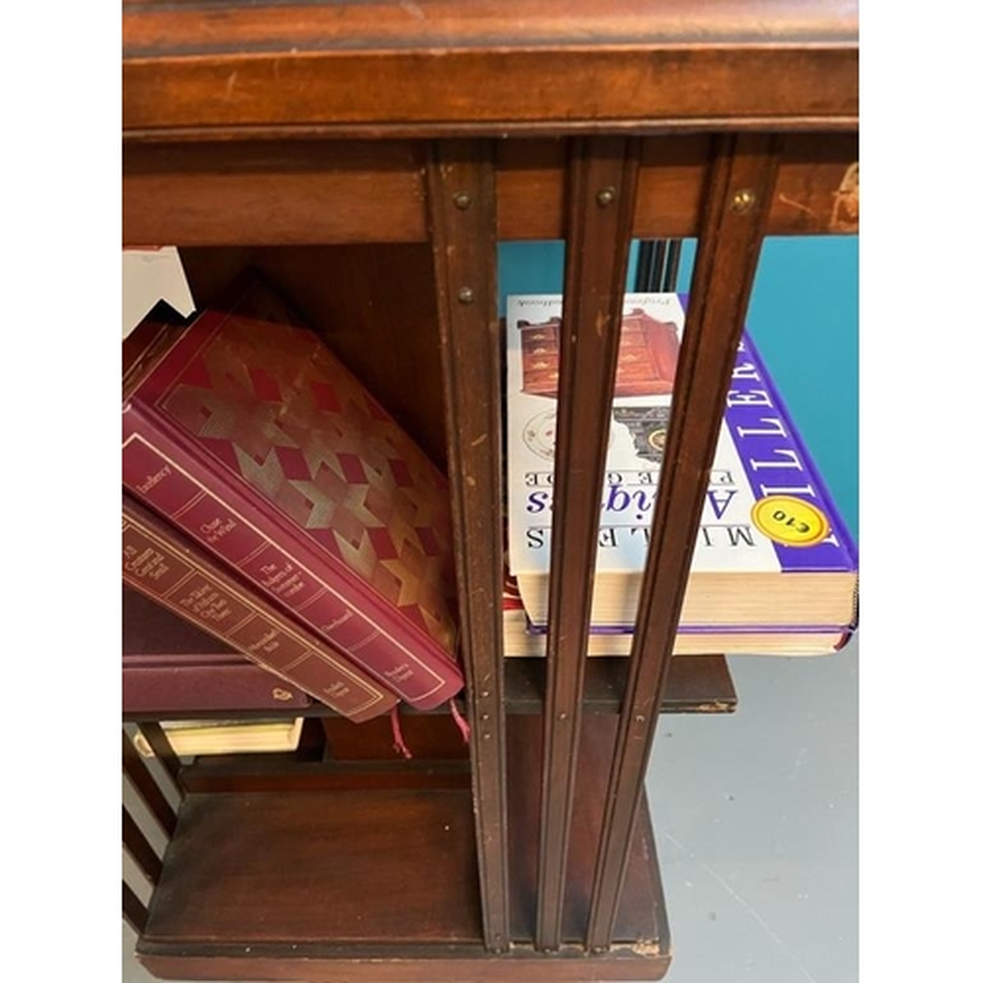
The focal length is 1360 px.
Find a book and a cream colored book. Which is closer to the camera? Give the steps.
Book: at (295, 482), depth ≈ 63.9 cm
Cream colored book: at (227, 736), depth ≈ 92.8 cm
Comparison: 63.9 < 92.8
Answer: book
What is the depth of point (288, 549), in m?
0.61
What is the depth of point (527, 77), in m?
0.46
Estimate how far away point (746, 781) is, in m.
1.03
